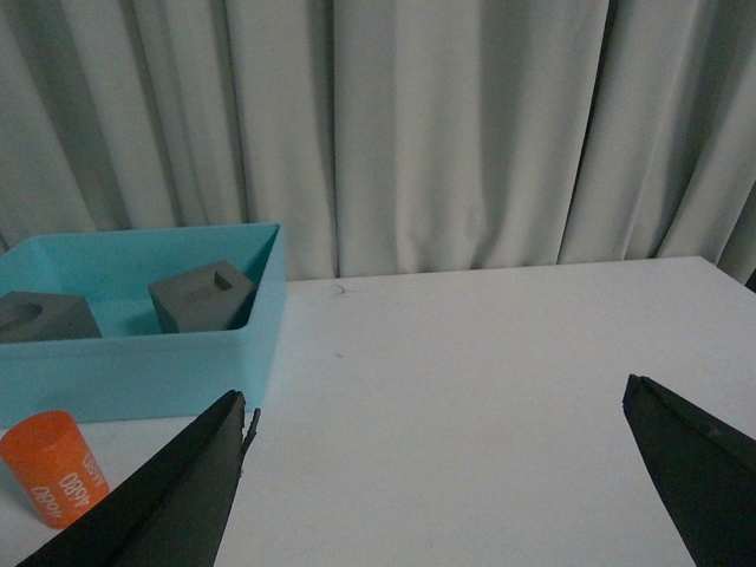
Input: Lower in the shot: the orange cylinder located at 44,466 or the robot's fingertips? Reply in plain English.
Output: The orange cylinder located at 44,466 is lower in the shot.
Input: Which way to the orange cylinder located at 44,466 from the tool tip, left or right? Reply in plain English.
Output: Left, that's it.
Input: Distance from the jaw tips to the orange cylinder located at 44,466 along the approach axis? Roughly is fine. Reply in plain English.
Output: Estimated 14 centimetres.
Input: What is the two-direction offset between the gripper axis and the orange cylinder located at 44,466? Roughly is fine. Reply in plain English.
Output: You'd move 24 centimetres to the left and 19 centimetres down.
